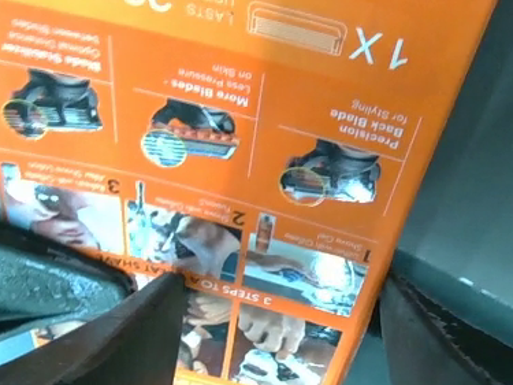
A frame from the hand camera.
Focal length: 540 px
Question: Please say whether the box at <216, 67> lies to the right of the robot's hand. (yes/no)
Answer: No

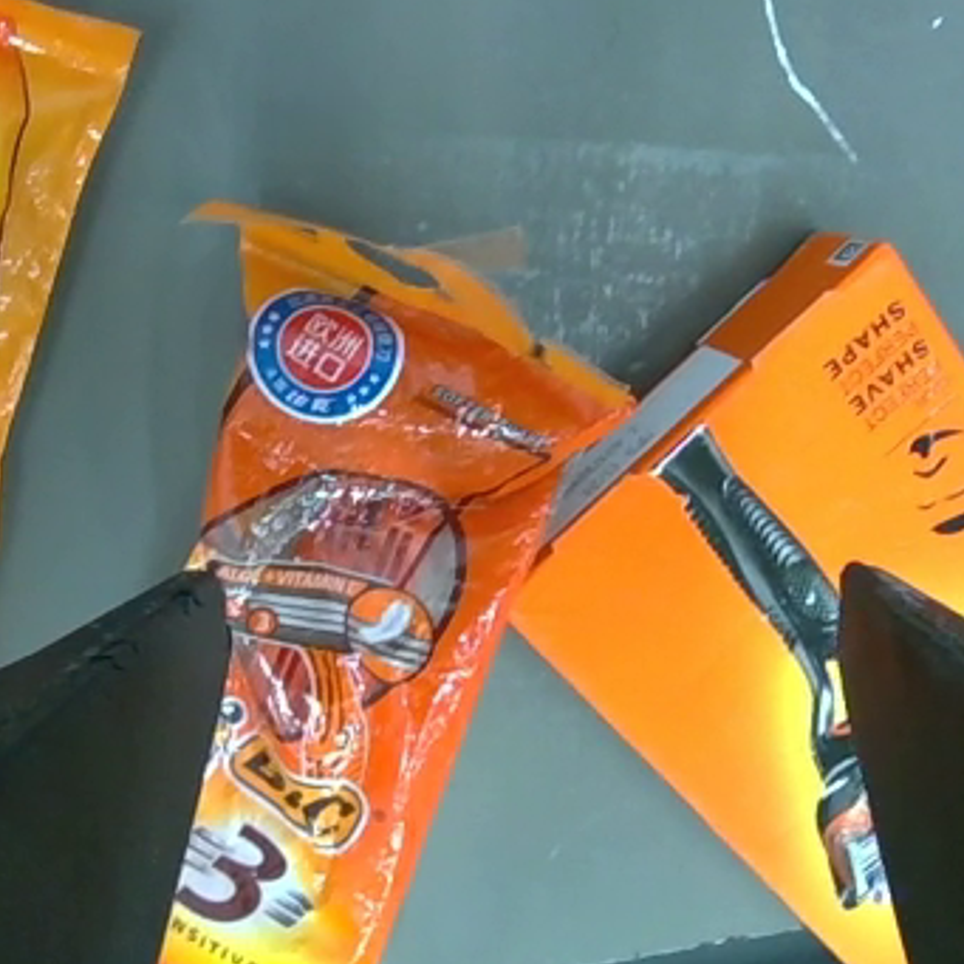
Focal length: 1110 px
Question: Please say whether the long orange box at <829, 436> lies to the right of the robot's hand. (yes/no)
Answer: Yes

